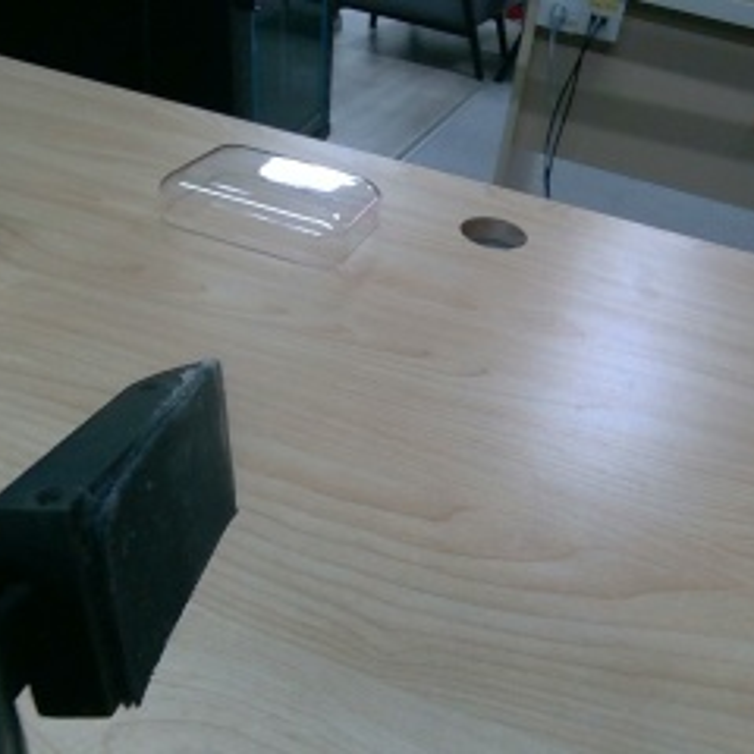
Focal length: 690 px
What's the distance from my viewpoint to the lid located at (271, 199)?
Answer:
The depth is 43.4 centimeters.
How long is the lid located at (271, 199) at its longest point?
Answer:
I'd say 13.7 centimeters.
